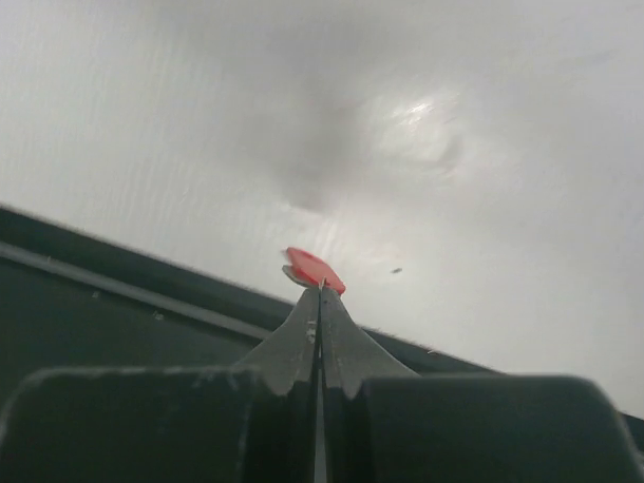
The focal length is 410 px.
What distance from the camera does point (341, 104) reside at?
21.3 centimetres

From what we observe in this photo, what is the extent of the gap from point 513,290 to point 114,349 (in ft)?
0.827

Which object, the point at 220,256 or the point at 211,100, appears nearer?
the point at 211,100

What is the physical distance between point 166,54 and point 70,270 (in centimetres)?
13.9

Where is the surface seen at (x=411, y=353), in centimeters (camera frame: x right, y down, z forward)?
(5.8, 7.3, 26.5)

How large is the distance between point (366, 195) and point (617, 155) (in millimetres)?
137

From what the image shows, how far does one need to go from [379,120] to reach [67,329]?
226mm

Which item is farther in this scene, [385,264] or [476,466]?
[385,264]

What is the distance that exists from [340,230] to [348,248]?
1.2cm

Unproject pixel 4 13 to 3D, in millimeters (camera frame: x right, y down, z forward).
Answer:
(-151, -109, 197)

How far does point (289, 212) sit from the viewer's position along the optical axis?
0.232m

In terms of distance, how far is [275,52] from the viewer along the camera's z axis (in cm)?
20.4

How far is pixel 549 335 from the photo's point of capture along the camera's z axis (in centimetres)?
26.0

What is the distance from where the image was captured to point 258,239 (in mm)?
238

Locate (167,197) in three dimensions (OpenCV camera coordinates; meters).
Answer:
(-0.086, -0.024, 0.229)

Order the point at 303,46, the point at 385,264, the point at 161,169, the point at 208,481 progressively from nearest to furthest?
1. the point at 208,481
2. the point at 303,46
3. the point at 161,169
4. the point at 385,264

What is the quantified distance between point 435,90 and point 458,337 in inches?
5.94

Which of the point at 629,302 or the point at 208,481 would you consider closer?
the point at 208,481

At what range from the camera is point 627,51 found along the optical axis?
0.669 ft

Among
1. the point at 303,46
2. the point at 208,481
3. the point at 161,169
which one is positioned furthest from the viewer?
the point at 161,169

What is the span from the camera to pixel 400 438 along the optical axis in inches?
1.21

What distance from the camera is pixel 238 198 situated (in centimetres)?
22.9

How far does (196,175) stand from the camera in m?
0.225
